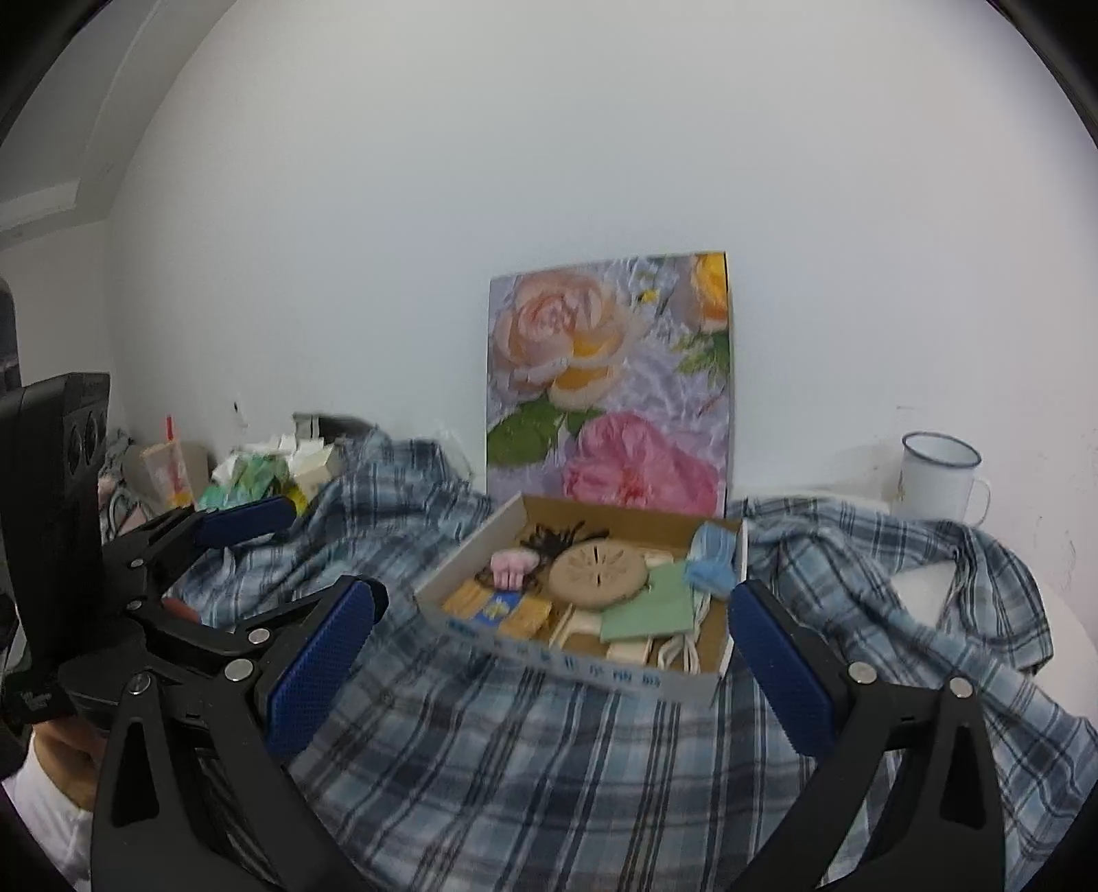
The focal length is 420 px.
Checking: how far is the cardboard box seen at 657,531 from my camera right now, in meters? About 0.402 m
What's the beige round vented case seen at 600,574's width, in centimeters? About 8.2 cm
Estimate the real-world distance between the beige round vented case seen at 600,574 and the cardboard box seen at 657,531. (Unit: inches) About 3.7 in
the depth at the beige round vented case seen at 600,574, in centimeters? About 33.7 cm
